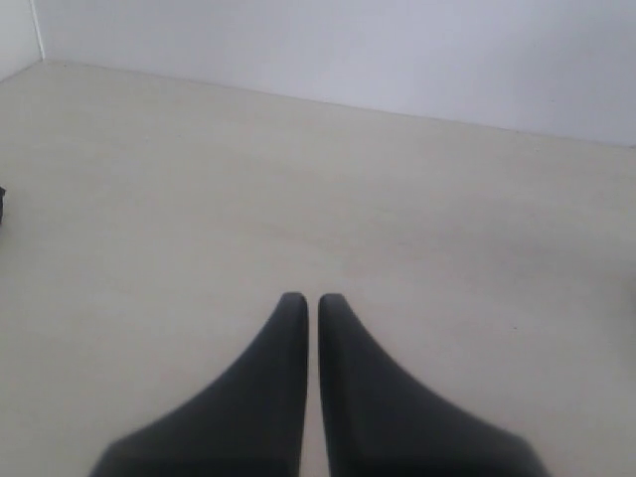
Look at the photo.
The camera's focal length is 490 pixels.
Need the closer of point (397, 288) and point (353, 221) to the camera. Point (397, 288)
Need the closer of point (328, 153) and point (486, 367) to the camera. Point (486, 367)
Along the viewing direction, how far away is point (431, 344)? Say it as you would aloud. Thirty-three centimetres
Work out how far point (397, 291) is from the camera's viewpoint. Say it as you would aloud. Thirty-seven centimetres
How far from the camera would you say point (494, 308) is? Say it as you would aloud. Thirty-seven centimetres
